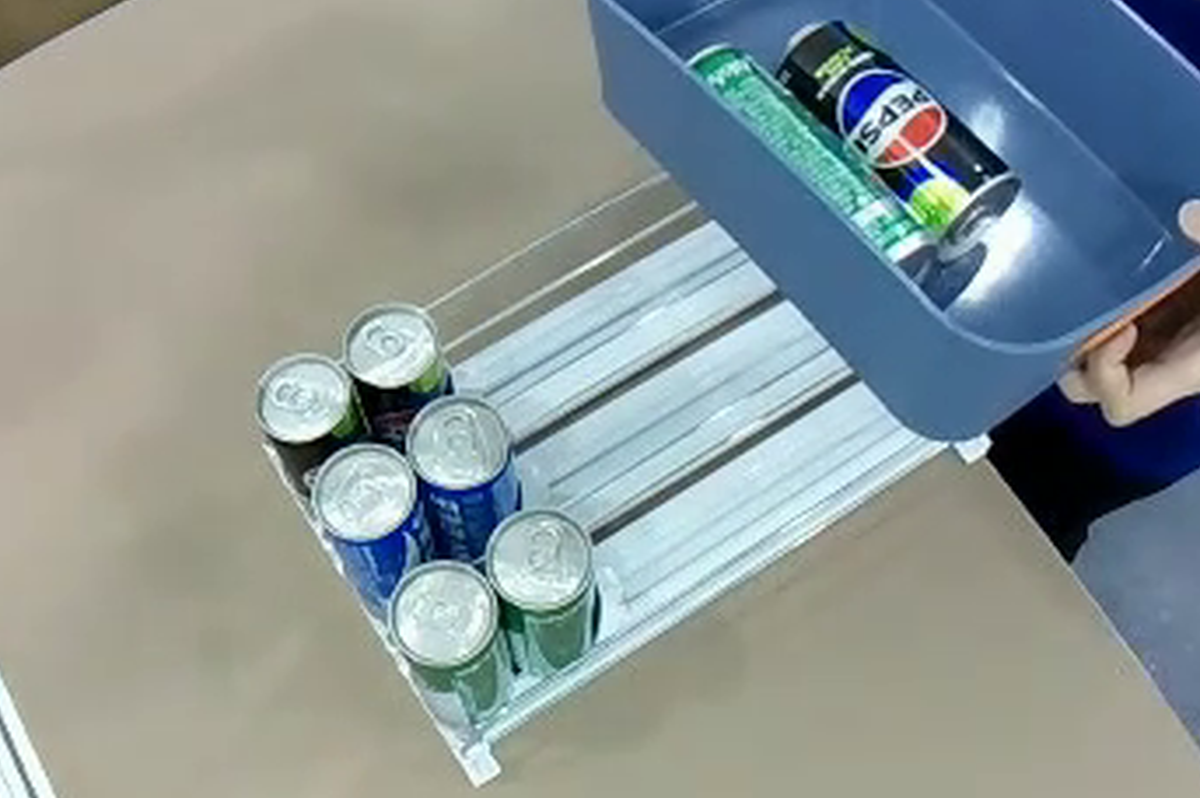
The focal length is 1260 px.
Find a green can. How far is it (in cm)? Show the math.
Pixel: (439, 610)
Edge pixels: (401, 652), (497, 636)
Size in pixels = sqrt((497 - 401)^2 + (652 - 636)^2) = 97 px
Real size: about 4.6 cm
Depth = focal length * real size / size in pixels = 1260 * 4.6 / 97 = 59.8 cm
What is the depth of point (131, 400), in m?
0.789
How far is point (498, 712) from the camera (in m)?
0.701
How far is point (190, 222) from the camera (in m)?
0.836
